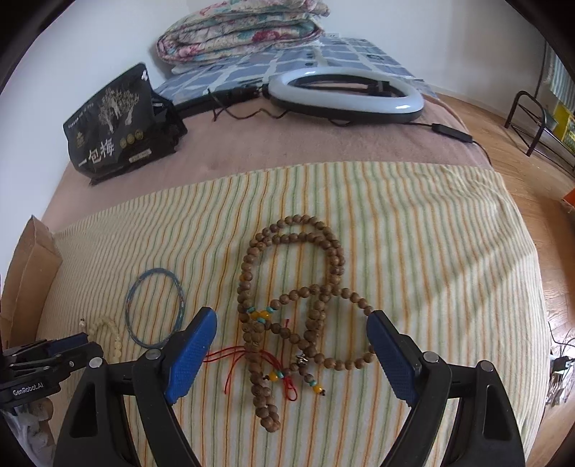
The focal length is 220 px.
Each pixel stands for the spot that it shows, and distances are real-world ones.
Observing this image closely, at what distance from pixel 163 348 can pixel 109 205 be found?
29.3cm

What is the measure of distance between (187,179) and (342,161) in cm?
17.5

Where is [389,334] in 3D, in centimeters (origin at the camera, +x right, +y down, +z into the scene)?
(4.5, 3.8, 8.6)

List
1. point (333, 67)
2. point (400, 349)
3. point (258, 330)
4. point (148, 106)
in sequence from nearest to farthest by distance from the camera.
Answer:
point (400, 349), point (258, 330), point (148, 106), point (333, 67)

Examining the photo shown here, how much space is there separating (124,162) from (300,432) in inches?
15.85

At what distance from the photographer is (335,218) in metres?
0.170

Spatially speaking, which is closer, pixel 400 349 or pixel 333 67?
pixel 400 349

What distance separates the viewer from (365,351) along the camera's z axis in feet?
0.399

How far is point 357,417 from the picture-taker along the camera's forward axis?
0.103 m

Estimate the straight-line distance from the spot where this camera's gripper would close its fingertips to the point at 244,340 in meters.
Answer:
0.039

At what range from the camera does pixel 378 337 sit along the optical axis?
0.094 meters

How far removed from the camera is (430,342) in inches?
4.60

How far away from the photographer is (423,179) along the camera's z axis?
0.181 metres

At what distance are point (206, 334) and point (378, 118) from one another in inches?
11.12

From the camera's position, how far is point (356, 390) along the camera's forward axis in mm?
112

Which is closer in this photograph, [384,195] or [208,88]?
[384,195]

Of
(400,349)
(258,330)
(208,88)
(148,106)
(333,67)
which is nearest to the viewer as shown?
(400,349)

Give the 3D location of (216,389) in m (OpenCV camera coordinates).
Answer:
(-0.048, 0.095, 0.122)

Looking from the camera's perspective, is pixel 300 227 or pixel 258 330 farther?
pixel 300 227

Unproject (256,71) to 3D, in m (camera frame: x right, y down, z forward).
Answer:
(-0.092, -0.502, 0.471)

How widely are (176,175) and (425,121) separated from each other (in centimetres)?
35.4

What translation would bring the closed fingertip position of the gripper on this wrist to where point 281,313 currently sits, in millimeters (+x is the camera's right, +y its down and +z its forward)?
(-6, 6, 13)

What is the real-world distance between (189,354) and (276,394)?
0.072m

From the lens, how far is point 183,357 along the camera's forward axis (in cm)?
7.1

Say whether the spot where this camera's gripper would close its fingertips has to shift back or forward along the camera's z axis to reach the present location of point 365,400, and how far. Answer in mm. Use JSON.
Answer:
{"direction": "back", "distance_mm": 21}

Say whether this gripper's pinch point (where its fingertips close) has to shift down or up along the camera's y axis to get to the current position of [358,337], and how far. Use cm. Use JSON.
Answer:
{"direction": "down", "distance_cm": 2.0}

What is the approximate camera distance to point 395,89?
26.8 cm
